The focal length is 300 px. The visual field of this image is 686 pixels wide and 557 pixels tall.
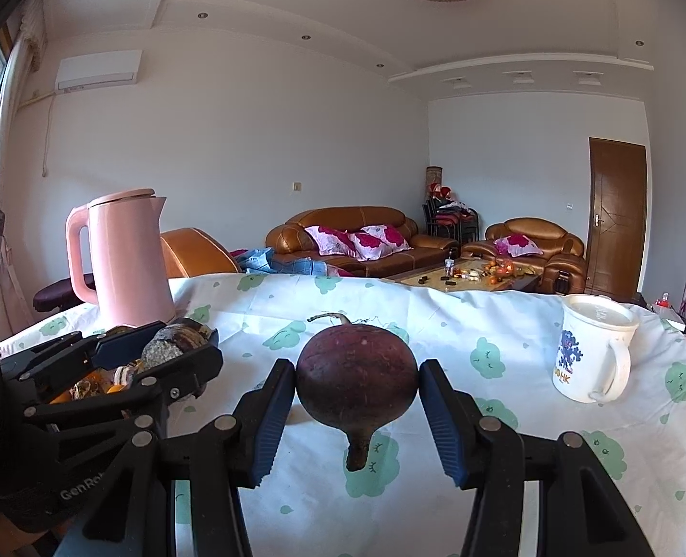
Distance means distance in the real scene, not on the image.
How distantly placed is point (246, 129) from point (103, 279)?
2.628 m

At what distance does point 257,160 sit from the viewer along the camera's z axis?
2.631m

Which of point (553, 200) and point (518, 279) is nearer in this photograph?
point (518, 279)

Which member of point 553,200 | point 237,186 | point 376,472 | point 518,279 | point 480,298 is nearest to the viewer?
point 376,472

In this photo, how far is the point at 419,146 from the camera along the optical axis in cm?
420.5

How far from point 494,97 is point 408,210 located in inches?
91.23

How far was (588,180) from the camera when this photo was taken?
2699 mm

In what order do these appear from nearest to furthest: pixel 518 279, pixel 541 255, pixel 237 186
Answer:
pixel 518 279
pixel 237 186
pixel 541 255

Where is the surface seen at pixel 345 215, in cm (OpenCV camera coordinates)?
(2.1, -68.6, 315.9)

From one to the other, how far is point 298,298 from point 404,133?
167.72 inches

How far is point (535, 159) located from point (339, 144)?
2685mm

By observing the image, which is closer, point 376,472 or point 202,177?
point 376,472

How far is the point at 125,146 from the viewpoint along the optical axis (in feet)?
5.731

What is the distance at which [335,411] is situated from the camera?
10.0 centimetres

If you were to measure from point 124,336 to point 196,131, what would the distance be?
8.853ft

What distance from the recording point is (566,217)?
303.2cm

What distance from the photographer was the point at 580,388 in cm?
21.2

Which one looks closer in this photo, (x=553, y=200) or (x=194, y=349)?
(x=194, y=349)

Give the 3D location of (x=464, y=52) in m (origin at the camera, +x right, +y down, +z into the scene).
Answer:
(1.430, -2.773, 2.569)

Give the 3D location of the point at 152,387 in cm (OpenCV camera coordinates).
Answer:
(-7.7, 4.2, 9.4)

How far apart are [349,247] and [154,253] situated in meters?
2.274

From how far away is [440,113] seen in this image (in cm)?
409.6

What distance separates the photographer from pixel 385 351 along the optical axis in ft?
0.347
